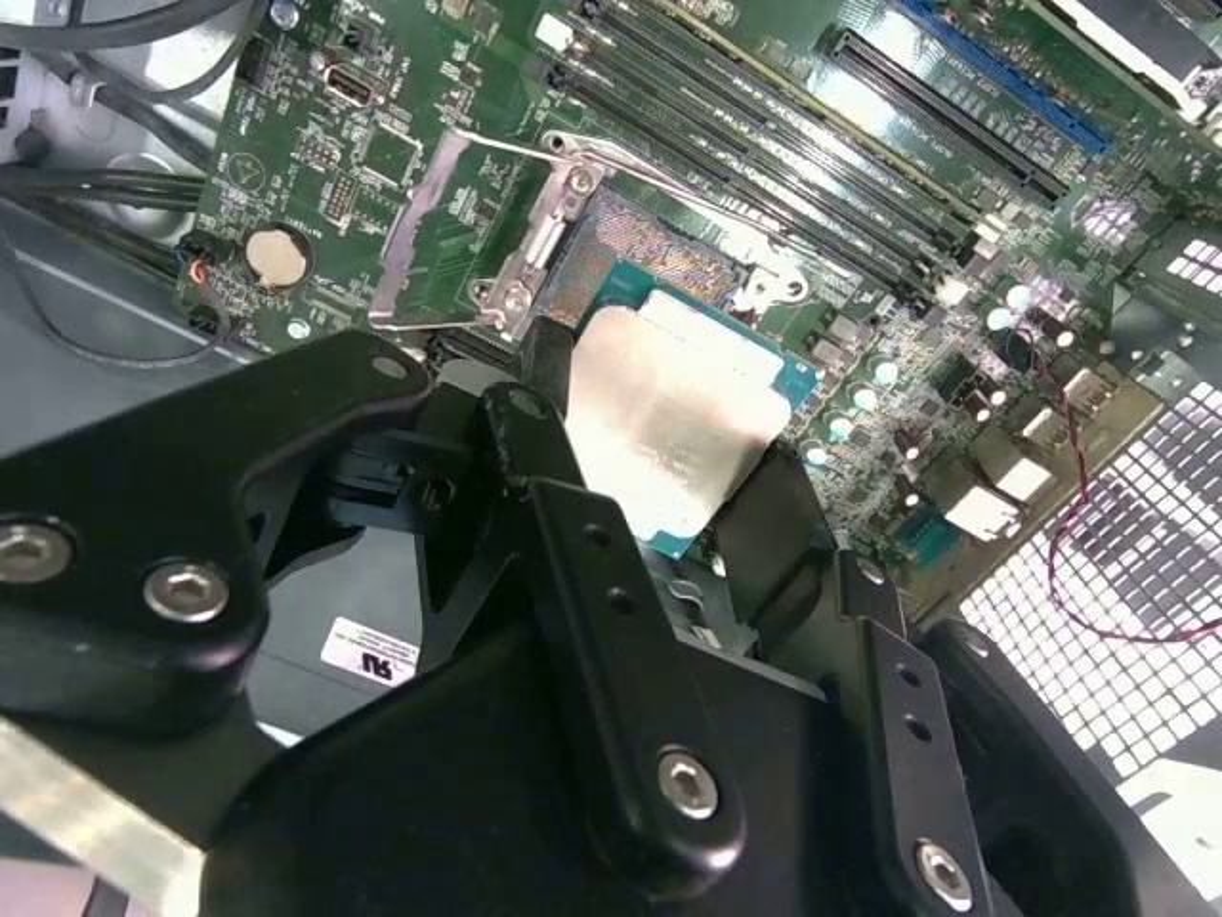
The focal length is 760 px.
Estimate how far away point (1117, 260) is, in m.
0.259
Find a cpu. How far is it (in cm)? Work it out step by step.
Location: (673, 426)
Edges: (573, 354), (751, 470)
Size in the image = sqrt((751 - 573)^2 + (470 - 354)^2) = 212 px
Physical size: about 4.2 cm
Distance from the camera = focal length * physical size / size in the image = 760 * 4.2 / 212 = 15.1 cm
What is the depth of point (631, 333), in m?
0.136
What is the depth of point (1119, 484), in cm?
25.0
